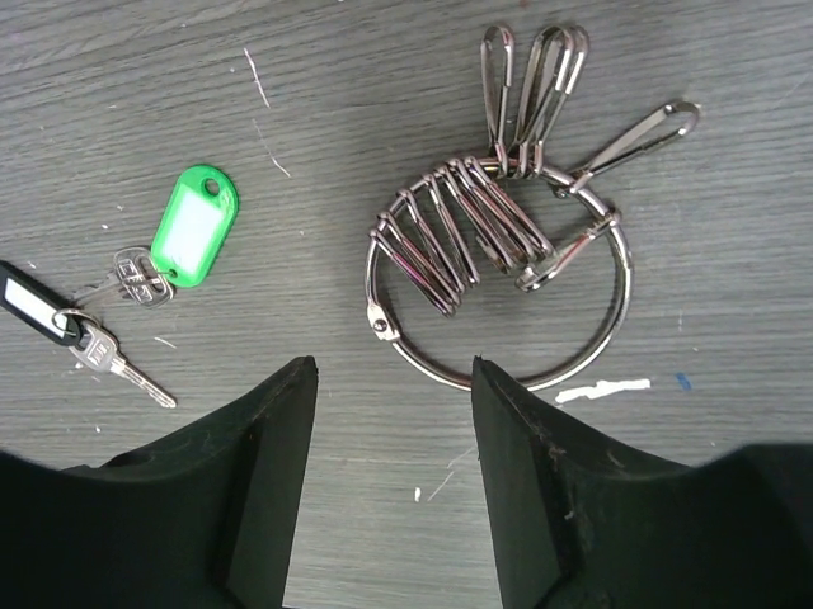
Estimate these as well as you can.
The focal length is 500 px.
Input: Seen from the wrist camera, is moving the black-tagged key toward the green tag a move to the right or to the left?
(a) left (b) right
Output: b
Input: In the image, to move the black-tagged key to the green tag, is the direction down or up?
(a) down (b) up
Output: b
